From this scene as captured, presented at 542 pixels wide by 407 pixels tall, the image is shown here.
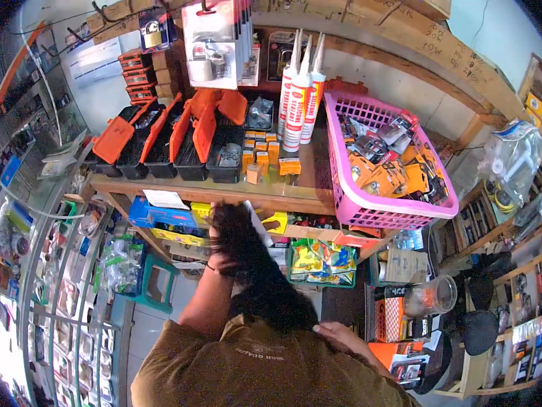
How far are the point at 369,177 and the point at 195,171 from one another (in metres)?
0.425

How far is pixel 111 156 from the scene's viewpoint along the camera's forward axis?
0.410 metres

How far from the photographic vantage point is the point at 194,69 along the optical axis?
7.68 inches

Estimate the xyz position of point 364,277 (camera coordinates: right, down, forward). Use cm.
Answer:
(42.7, 33.2, 83.4)

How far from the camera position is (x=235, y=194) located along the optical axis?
1.644ft

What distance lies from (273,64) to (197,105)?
12.41 inches

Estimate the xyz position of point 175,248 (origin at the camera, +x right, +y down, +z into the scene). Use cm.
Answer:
(-46.8, 22.0, 92.6)

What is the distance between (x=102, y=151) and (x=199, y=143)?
28.2 centimetres

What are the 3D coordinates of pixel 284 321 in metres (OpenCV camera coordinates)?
(0.027, 0.239, 0.377)

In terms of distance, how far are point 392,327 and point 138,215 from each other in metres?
1.080

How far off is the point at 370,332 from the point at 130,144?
112.2 cm

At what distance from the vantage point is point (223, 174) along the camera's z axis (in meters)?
0.473

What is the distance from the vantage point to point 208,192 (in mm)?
496

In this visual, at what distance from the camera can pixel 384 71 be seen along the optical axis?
1.698ft

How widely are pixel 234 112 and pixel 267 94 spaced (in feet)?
0.490

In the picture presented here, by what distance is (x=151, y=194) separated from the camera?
0.495 metres

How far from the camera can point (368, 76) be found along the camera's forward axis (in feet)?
1.813

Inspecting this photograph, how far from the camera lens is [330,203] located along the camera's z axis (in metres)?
0.499
